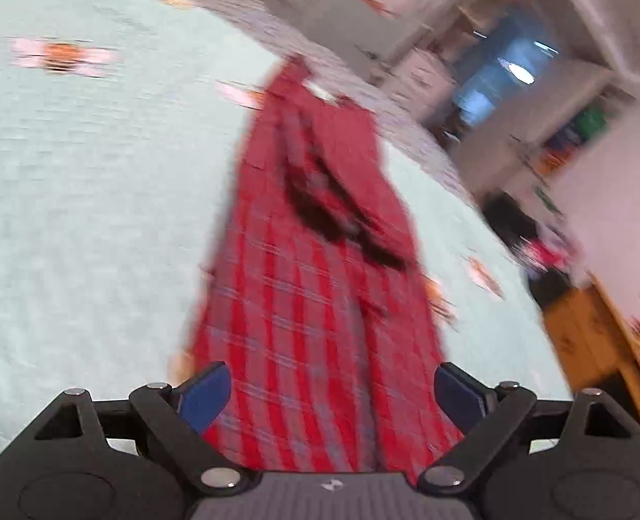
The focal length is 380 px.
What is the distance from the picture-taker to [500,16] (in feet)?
7.306

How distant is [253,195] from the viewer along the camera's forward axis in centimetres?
34.5

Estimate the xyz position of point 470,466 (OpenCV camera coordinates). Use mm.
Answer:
(28, 38, 58)

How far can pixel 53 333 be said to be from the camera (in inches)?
6.08

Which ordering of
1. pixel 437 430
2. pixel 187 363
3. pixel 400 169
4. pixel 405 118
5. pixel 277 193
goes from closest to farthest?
pixel 187 363 → pixel 437 430 → pixel 277 193 → pixel 400 169 → pixel 405 118

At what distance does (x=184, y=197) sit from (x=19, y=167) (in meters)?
0.137

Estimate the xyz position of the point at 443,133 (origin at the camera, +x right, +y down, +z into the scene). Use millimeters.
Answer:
(1438, -1493, 4126)

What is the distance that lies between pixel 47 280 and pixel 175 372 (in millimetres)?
90

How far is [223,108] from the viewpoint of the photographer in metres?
0.438

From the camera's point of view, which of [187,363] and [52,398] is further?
[187,363]

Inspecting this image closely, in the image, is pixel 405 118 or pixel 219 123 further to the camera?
pixel 405 118

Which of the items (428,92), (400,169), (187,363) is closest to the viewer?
(187,363)

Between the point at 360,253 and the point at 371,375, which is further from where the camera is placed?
the point at 360,253

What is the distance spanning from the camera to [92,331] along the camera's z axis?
0.569 ft

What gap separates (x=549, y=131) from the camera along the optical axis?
2.312 m

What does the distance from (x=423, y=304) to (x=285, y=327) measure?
0.209m

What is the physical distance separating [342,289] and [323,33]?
225.5cm

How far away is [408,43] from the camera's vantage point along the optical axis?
2.128 meters

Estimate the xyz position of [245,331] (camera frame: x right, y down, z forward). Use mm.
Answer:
(-48, 46, 239)

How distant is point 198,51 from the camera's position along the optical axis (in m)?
0.511

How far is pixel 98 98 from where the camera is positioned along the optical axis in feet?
0.932

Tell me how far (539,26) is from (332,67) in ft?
8.607

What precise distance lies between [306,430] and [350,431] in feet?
0.127
